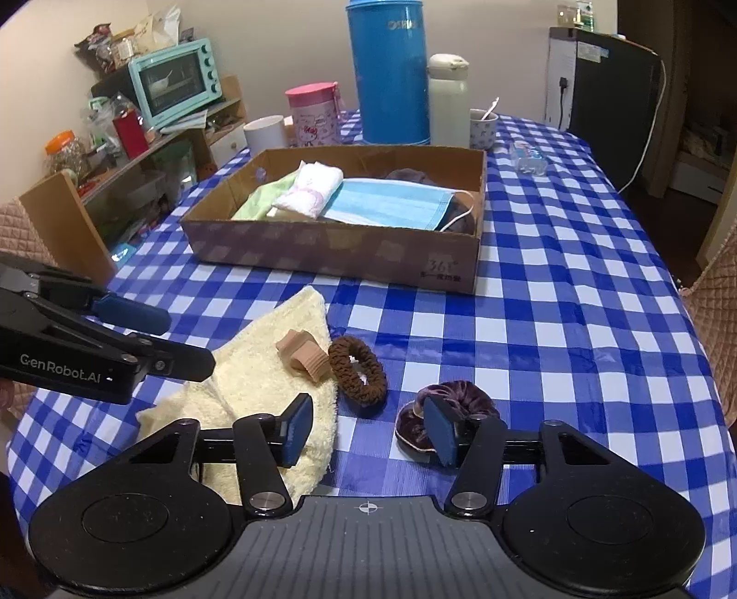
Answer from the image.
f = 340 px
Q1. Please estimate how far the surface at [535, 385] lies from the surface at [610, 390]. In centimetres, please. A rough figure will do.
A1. It's about 7 centimetres.

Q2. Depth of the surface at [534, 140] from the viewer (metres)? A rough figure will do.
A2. 0.60 metres, roughly.

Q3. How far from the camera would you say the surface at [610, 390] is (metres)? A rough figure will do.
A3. Its depth is about 0.23 metres.

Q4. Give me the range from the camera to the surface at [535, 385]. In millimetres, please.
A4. It's roughly 244 millimetres from the lens.

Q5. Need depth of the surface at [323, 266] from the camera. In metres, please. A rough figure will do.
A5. It's roughly 0.34 metres from the lens.

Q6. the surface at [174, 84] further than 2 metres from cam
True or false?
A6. false

